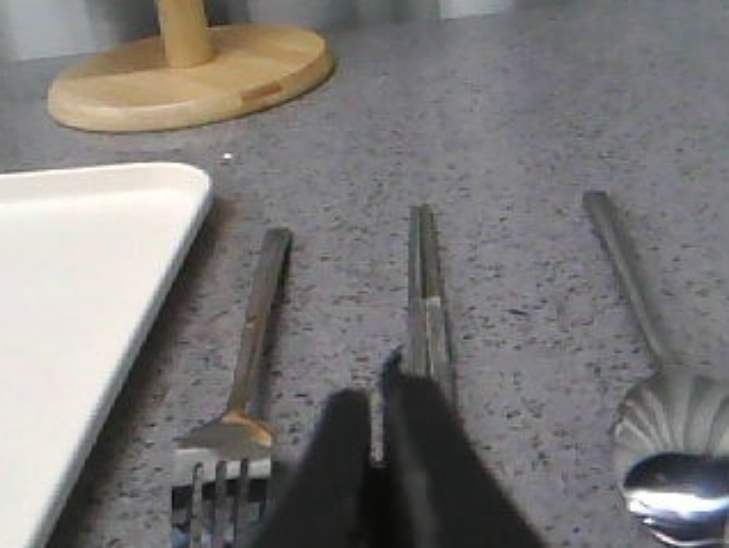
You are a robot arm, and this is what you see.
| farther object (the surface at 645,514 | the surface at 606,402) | The surface at 606,402. |
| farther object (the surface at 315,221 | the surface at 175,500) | The surface at 315,221. |
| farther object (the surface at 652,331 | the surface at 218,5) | The surface at 218,5. |
